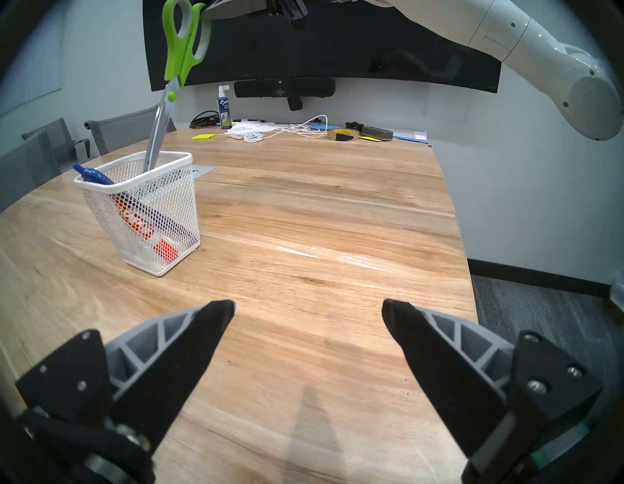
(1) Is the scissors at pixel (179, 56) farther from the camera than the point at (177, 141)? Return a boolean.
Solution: false
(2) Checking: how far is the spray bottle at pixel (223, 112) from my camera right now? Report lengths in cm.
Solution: In camera coordinates, the spray bottle at pixel (223, 112) has a depth of 103 centimeters.
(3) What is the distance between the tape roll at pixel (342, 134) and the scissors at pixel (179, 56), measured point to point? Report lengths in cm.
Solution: The estimated distance from the scissors at pixel (179, 56) to the tape roll at pixel (342, 134) is 66 centimeters.
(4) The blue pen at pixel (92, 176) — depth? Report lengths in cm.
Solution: The distance from the camera to the blue pen at pixel (92, 176) is 18 centimeters.
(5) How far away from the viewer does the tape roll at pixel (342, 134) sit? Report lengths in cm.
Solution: From the lens, the tape roll at pixel (342, 134) is about 79 centimeters away.
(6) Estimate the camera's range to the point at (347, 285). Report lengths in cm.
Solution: The camera sees the point at (347, 285) at a depth of 23 centimeters.
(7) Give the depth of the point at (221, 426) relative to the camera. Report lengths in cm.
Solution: The depth of the point at (221, 426) is 13 centimeters.
